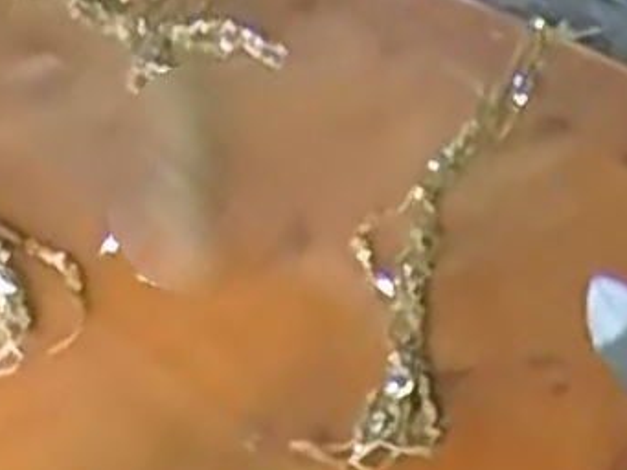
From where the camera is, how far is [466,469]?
0.56 m

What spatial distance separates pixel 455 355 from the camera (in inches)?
24.11

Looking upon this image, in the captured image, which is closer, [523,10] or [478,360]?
[478,360]

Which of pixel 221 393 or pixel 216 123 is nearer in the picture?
pixel 221 393

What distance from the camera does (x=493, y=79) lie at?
2.621 ft

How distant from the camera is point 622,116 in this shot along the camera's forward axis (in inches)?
30.43

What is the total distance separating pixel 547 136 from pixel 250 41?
19.2 cm

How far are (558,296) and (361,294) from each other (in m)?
0.09

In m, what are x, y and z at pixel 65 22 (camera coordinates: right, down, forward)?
(-0.150, -0.129, 0.883)

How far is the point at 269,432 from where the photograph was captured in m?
0.57

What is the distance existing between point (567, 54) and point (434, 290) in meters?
0.23

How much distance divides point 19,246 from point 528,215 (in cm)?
24.7

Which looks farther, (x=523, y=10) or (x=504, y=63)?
(x=523, y=10)

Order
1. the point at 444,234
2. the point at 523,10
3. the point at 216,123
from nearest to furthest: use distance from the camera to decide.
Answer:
the point at 444,234 < the point at 216,123 < the point at 523,10

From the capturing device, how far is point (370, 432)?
1.877ft

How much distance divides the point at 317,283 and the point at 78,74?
24.2cm

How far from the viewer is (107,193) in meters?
0.72

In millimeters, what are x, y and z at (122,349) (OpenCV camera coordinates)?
(-84, 51, 635)

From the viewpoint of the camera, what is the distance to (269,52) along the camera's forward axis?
0.84 m

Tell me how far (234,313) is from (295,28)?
0.28m

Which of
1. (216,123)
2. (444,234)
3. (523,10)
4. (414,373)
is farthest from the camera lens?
(523,10)

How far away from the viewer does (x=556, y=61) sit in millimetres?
807

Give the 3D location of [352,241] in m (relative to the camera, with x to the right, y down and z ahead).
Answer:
(0.019, 0.003, 0.687)
